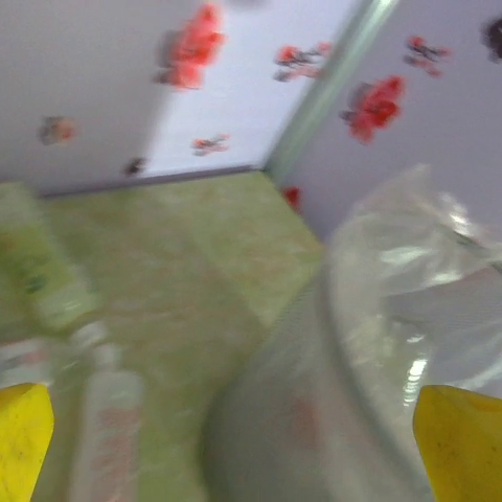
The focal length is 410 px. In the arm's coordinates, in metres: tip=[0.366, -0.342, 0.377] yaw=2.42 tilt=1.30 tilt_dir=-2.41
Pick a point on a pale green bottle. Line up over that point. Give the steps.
Pale green bottle: at (33, 267)
Spot straight below the gripper: below the image
Gap right in the image ≈ -0.102 m
Gap up in the image ≈ 0.241 m
Image right, in the arm's axes = (cos(yaw), sin(yaw)) = (cos(2.42), sin(2.42)) = (-0.751, 0.661)
Image up, in the arm's axes = (-sin(yaw), cos(yaw)) = (-0.661, -0.751)
Move = gap right × image right + gap up × image up = -0.102 × (-0.751, 0.661) + 0.241 × (-0.661, -0.751) = (-0.083, -0.248) m
Target = tip + move = (0.366, -0.342) + (-0.083, -0.248) = (0.283, -0.590) m
Distance to move = √((-0.083)² + (-0.248)²) = 0.262 m
Lined up before moving (within 0.02 m)? 0.262 ≥ 0.02, so no
